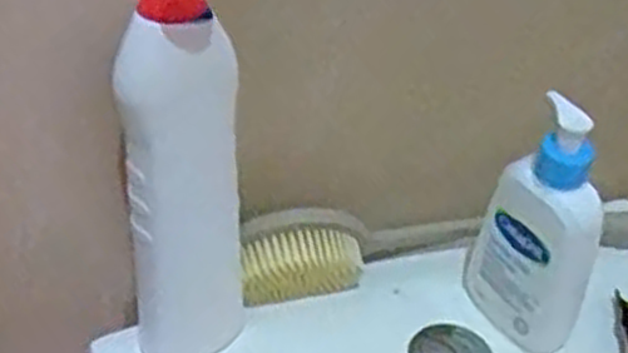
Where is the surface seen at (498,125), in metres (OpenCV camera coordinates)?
(0.131, -0.036, 0.691)

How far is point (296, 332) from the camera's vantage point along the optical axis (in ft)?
2.086

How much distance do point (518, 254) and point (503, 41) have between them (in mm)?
147

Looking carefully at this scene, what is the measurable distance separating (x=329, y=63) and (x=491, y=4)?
11.7 centimetres

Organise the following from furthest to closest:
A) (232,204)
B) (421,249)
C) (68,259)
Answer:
1. (421,249)
2. (68,259)
3. (232,204)

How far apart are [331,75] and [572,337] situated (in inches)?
9.22

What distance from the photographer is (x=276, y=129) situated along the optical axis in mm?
633

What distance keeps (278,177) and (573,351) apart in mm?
224

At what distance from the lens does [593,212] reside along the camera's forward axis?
1.903ft

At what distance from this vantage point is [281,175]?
650mm

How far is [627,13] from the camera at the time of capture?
682 mm

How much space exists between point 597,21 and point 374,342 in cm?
26.8

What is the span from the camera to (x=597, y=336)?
65.1 cm

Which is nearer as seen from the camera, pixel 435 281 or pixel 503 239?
pixel 503 239

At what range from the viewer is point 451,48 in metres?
0.649

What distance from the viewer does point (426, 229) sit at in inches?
27.64

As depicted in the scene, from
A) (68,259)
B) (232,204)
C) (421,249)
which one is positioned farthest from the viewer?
(421,249)

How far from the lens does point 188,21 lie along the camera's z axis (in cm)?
47.5

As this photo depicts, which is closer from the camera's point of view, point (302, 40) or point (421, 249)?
point (302, 40)

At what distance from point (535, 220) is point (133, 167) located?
24.5 cm

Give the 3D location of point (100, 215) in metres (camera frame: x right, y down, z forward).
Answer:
(-0.140, 0.026, 0.631)

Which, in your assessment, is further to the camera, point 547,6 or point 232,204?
point 547,6

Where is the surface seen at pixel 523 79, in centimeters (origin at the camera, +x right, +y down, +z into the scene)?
(14.6, -6.8, 67.6)
